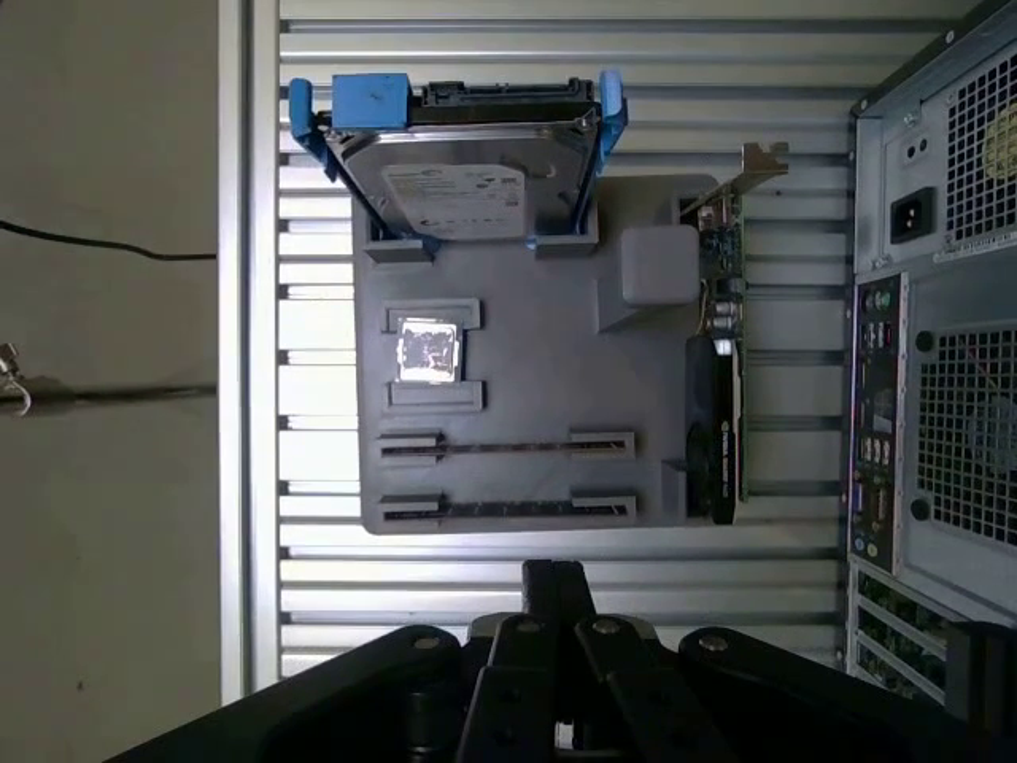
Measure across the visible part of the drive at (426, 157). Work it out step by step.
Physical size ≈ 11.1 cm
Opposite edges: (317, 158), (606, 156)
Size in pixels = sqrt((606 - 317)^2 + (158 - 156)^2) = 289 px
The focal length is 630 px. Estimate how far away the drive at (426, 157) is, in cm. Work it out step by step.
Depth = focal length * physical size / size in pixels = 630 * 11.1 / 289 = 24.2 cm
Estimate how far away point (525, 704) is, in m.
0.083
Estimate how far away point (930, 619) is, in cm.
29.1
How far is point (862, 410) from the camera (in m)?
0.352
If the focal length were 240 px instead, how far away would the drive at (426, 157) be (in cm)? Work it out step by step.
Depth = focal length * physical size / size in pixels = 240 * 11.1 / 289 = 9.2 cm
